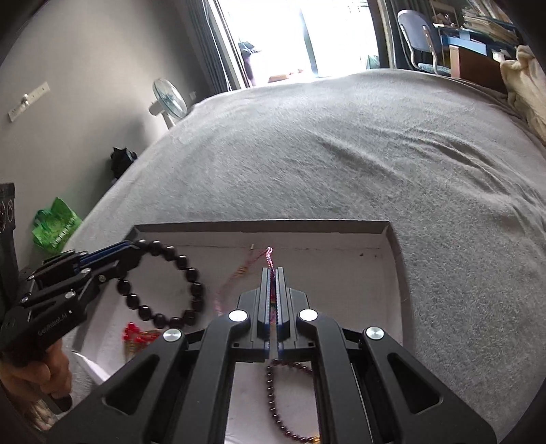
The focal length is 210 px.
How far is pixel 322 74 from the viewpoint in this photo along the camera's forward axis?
6.383 feet

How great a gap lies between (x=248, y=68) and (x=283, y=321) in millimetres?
2812

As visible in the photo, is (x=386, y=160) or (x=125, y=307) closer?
(x=125, y=307)

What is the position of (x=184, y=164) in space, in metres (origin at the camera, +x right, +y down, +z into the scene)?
(-0.175, -0.122, 0.394)

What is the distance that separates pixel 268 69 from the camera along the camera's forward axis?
220.5 centimetres

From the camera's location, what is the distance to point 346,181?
243 millimetres

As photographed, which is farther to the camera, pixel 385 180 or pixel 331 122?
pixel 331 122

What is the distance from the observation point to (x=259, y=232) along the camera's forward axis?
0.189 m

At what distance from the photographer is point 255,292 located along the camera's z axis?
0.323 ft

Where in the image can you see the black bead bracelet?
[170,283]

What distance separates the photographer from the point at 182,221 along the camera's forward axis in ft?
0.881

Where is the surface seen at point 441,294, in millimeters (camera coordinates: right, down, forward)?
(138, 57, 121)

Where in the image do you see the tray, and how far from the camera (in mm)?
[397,259], 131 mm

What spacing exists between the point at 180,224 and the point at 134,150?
158.5 centimetres

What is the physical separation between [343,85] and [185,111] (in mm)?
1382

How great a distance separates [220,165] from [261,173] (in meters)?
0.093

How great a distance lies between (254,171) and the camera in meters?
0.306

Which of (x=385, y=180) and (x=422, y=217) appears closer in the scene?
(x=422, y=217)

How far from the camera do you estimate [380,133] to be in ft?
0.972
